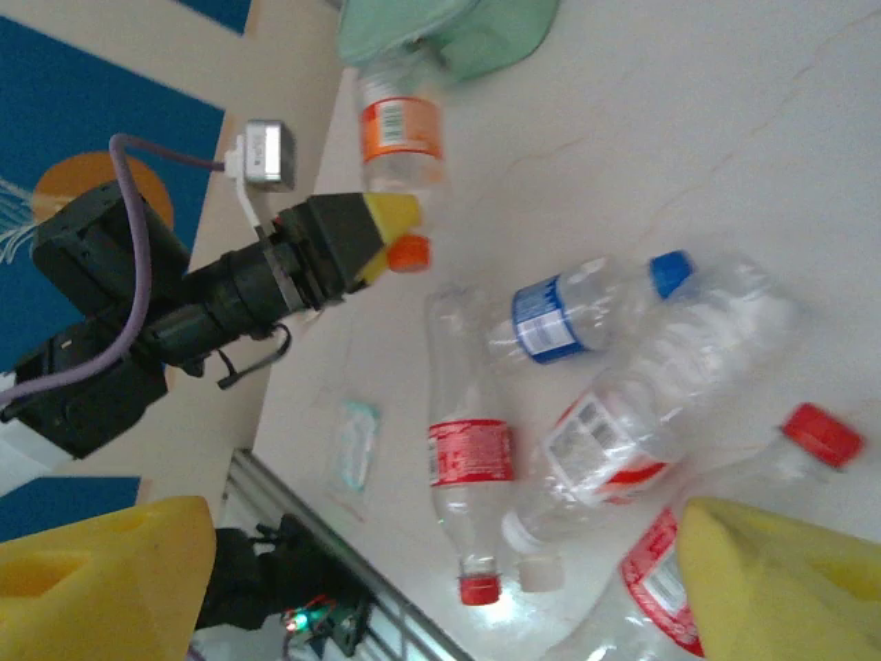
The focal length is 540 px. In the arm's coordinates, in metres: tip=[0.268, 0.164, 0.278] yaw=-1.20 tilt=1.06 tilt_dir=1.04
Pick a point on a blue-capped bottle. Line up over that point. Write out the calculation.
Blue-capped bottle: at (585, 309)
Spot straight below the gripper: (842, 502)
Offset right in the image ≈ -0.105 m
Offset up in the image ≈ 0.115 m
Image right, in the arm's axes = (cos(yaw), sin(yaw)) = (cos(-1.20), sin(-1.20)) = (0.362, -0.932)
Image up, in the arm's axes = (-sin(yaw), cos(yaw)) = (0.932, 0.362)
Move = offset right * image right + offset up * image up = -0.105 * (0.362, -0.932) + 0.115 * (0.932, 0.362) = (0.069, 0.139) m
New position = tip + move = (0.268, 0.164) + (0.069, 0.139) = (0.337, 0.303) m
Distance to move = sqrt(0.069^2 + 0.139^2) = 0.155 m
Lined up before the move (within 0.02 m)? 0.155 >= 0.02, so no
